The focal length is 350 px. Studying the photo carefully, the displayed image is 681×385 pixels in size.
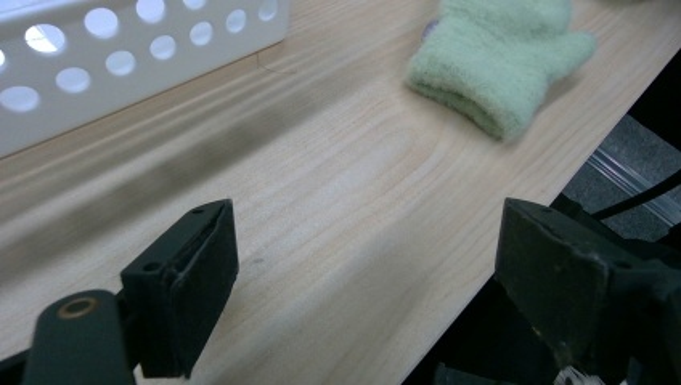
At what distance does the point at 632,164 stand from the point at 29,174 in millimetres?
1459

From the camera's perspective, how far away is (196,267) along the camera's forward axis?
0.068 metres

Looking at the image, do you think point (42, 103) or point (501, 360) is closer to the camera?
point (42, 103)

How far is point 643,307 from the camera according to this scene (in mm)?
60

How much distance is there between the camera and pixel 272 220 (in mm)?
124

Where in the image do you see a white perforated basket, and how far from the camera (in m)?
(97,81), 0.116 m

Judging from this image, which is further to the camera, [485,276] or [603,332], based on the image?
[485,276]

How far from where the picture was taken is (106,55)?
112mm

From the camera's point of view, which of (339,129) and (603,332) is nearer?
(603,332)

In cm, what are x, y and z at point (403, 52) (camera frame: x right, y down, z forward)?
(3.3, -7.3, 18.0)

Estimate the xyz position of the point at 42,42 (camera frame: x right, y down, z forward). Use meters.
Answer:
(-0.083, -0.042, 0.097)

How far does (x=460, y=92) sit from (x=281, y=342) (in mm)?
127

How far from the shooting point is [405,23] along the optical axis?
0.630 feet

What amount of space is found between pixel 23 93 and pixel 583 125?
23.4 cm

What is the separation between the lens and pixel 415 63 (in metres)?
0.164

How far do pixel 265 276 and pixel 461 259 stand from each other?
0.236 feet

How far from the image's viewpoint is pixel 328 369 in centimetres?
10.5

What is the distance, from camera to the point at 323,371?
105 mm
